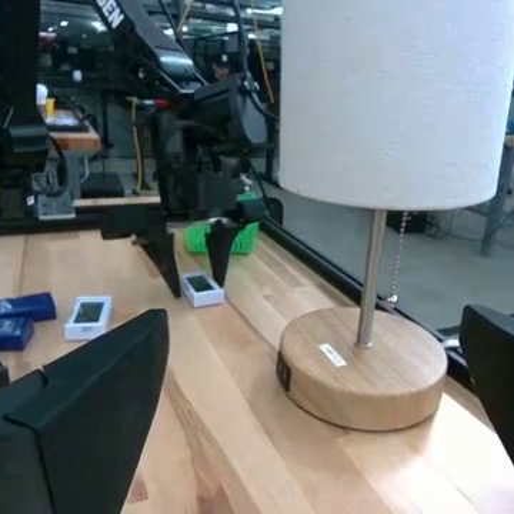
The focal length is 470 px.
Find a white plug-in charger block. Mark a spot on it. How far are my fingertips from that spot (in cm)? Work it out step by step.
Where the fingertips would meet: pixel (326, 336), depth ≈ 10.9 cm
White plug-in charger block: pixel (87, 323), depth ≈ 42.9 cm
Ahead = object depth - fingertip depth = 42.9 - 10.9 = 32.0 cm
Right of the fingertips ≈ -18.9 cm
Down from the fingertips ≈ 4.3 cm
Total distance = √(ahead² + right² + down²) = √(32.0² + (-18.9)² + 4.3²) = 37.4 cm
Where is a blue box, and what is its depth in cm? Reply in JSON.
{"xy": [4, 333], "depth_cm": 40.1}
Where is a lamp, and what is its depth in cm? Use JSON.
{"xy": [397, 76], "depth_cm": 25.4}
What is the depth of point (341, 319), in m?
0.431
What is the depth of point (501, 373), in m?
0.090
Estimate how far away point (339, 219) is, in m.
3.827
